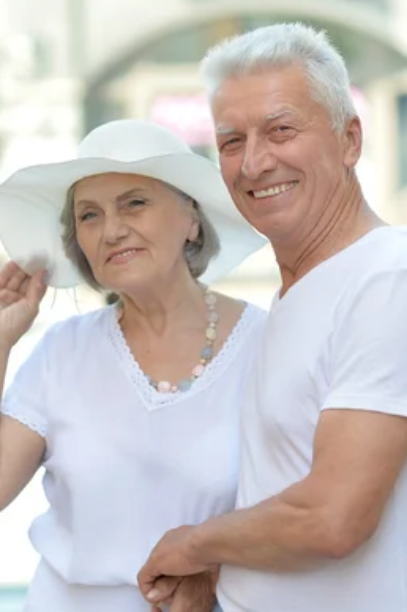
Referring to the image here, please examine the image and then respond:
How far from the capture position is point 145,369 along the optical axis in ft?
14.1

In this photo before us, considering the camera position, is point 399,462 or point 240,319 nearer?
point 399,462

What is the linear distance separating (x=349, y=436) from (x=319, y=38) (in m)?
0.59

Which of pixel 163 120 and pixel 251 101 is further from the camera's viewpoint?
pixel 163 120

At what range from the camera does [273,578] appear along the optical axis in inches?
135

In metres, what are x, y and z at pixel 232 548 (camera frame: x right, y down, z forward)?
(0.04, 0.30, 3.43)

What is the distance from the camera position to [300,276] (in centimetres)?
355

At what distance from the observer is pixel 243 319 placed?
4358 millimetres

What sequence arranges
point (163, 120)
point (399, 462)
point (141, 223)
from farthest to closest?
1. point (163, 120)
2. point (141, 223)
3. point (399, 462)

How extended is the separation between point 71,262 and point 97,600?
582 mm

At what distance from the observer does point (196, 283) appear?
4.46 metres

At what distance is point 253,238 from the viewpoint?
4.59 metres

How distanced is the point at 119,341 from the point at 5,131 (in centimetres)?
3180

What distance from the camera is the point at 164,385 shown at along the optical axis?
4.22 m

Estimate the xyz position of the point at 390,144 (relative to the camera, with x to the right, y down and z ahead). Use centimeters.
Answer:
(247, -214, 3666)

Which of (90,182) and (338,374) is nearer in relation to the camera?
(338,374)

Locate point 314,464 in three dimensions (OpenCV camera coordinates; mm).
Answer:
(129, 184, 3221)

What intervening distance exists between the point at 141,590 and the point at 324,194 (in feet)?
2.46

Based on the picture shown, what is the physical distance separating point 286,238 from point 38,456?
0.92 meters

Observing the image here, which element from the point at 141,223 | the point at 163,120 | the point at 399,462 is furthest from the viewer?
the point at 163,120

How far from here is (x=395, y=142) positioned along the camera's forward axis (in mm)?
36665

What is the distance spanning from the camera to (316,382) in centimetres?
332

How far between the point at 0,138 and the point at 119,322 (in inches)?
1266
